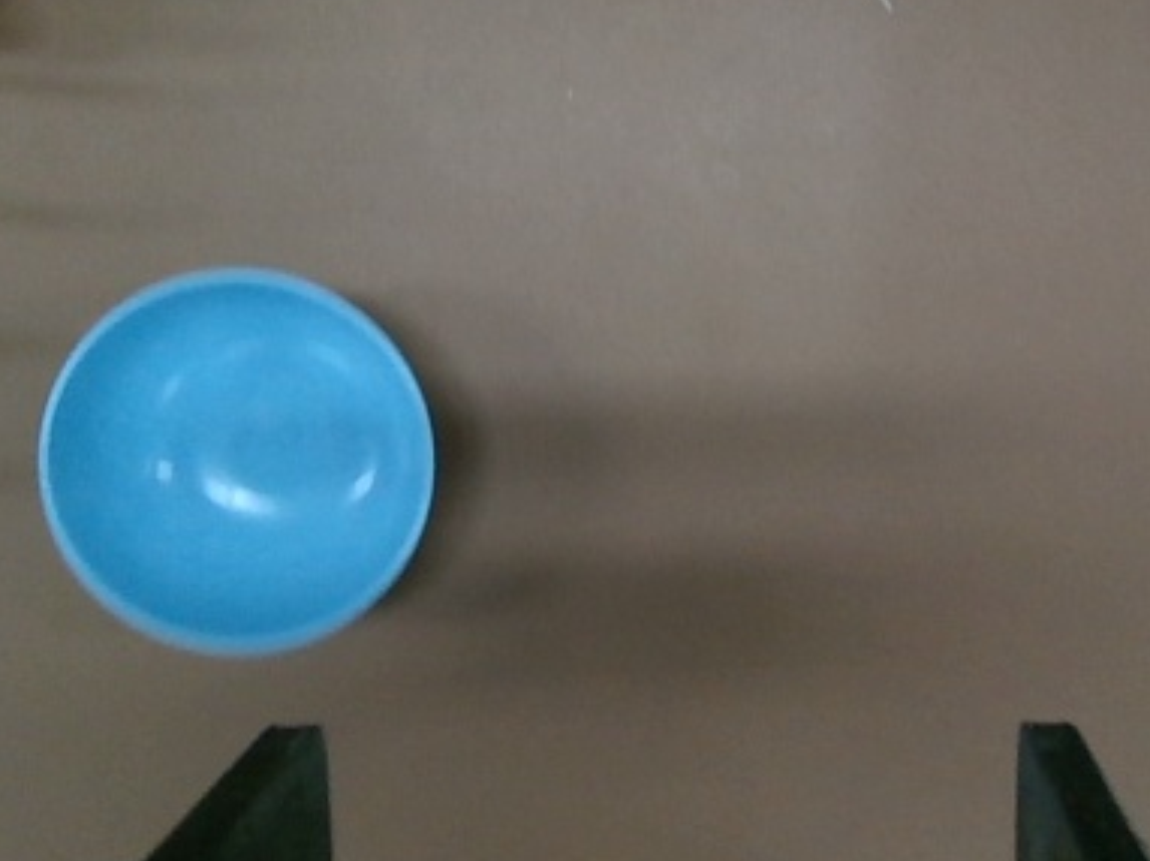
estimated width of the blue bowl - 0.132 m
depth reading for the blue bowl - 0.445 m
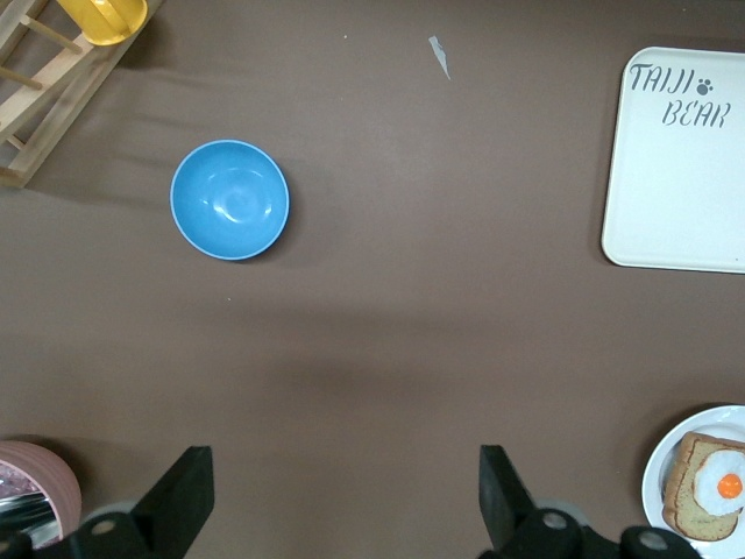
depth reading for the blue bowl - 0.545 m
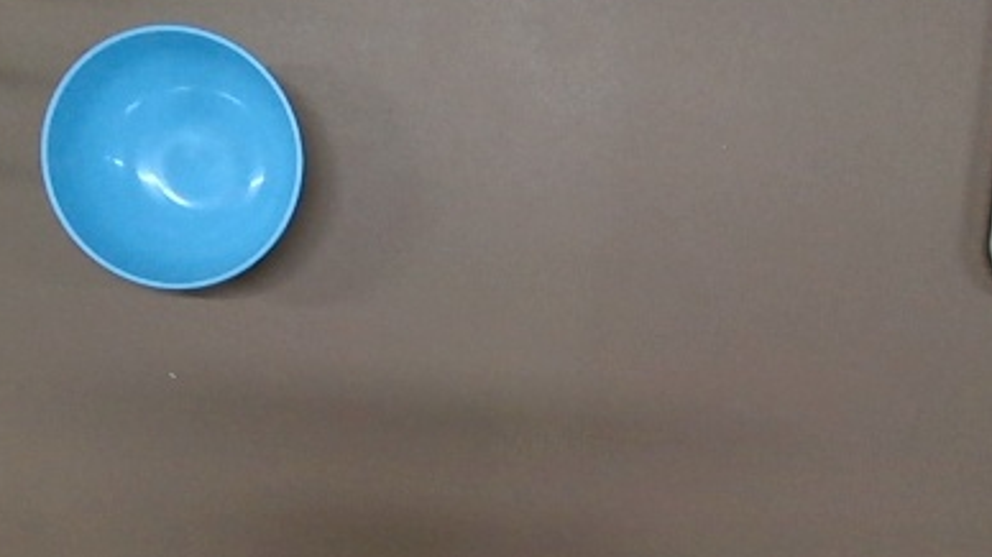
depth reading for the blue bowl - 0.545 m
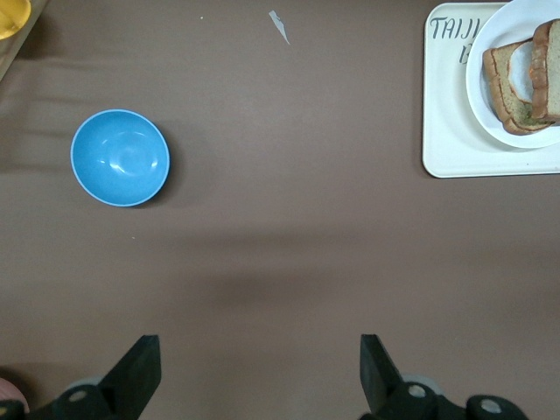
depth reading for the plate at 514,24 - 0.518 m
